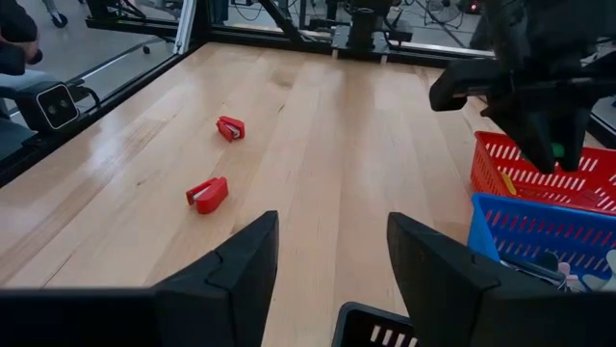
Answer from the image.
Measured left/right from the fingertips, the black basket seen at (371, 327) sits 25mm right.
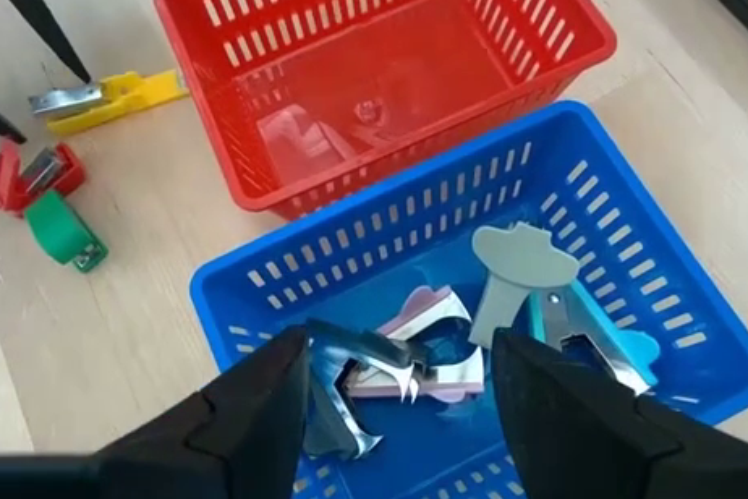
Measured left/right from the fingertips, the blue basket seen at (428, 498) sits 18mm right.
